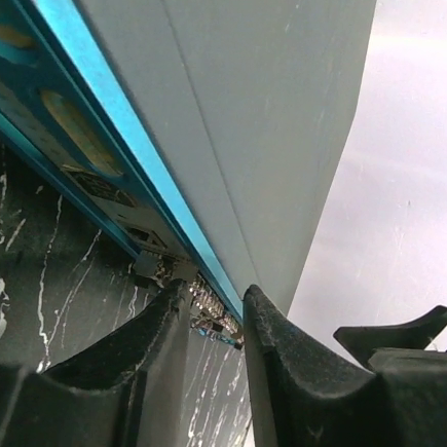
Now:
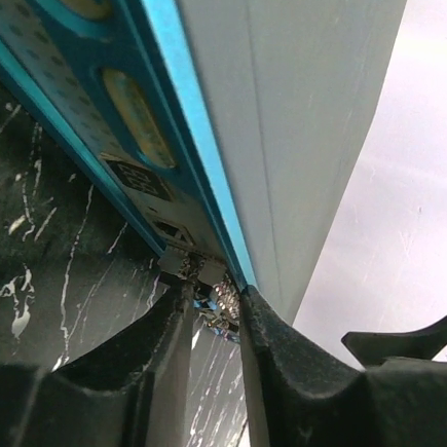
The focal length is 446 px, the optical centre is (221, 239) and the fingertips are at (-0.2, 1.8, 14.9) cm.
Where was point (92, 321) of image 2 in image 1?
[72, 326]
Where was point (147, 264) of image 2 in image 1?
[125, 269]
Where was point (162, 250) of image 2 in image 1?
[138, 254]
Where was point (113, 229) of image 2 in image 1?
[86, 237]
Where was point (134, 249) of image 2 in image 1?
[110, 255]
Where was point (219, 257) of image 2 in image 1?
[190, 258]
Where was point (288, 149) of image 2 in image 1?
[247, 151]
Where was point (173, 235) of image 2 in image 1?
[145, 240]
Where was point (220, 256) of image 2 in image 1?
[190, 257]
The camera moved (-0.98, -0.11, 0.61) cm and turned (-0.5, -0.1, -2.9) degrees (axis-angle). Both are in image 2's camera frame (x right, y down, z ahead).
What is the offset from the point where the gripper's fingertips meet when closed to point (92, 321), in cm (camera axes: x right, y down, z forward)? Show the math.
Same point in image 1: (72, 326)
Lens distortion: small
Without the rotation = (72, 326) rotated by (0.5, 0.1, 2.9) degrees = (69, 314)
Disparity in x = 69 - 92 = -23 px
Pixels from centre = 69 - 221 = -152 px
Depth = (focal length * move right - pixels from centre * move ahead) / disparity = (446 * (-0.98) - (-152) * 0.61) / (-23) = (-437.08 - (-92.72)) / (-23) = -344.36 / (-23) = 15.0 cm
Right of the camera = (x - centre x) * depth / focal length = (92 - 221) * 15.0 / 446 = -4.3 cm
Down from the camera = (y - centre y) * depth / focal length = (321 - 239) * 15.0 / 446 = 2.8 cm
From the fingertips = (right, down, depth) - fingertips = (-4.3, 2.8, 15.0) - (-0.2, 1.8, 14.9) = (-4.1, 1.0, 0.1) cm
If I closed now, would that point be between the fingertips? maybe
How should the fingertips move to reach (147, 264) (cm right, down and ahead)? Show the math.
Same point in image 1: (125, 269)
Lens distortion: small
Without the rotation = (125, 269) rotated by (0.5, 0.1, 2.9) degrees = (125, 260)
Disparity in x = 125 - 147 = -22 px
Pixels from centre = 125 - 221 = -96 px
Depth = (focal length * move right - pixels from centre * move ahead) / disparity = (446 * (-0.98) - (-96) * 0.61) / (-22) = (-437.08 - (-58.56)) / (-22) = -378.52 / (-22) = 17.2 cm
Right of the camera = (x - centre x) * depth / focal length = (147 - 221) * 17.2 / 446 = -2.9 cm
Down from the camera = (y - centre y) * depth / focal length = (264 - 239) * 17.2 / 446 = 1.0 cm
From the fingertips = (right, down, depth) - fingertips = (-2.9, 1.0, 17.2) - (-0.2, 1.8, 14.9) = (-2.7, -0.8, 2.3) cm
If I closed now, would that point be between the fingertips? no
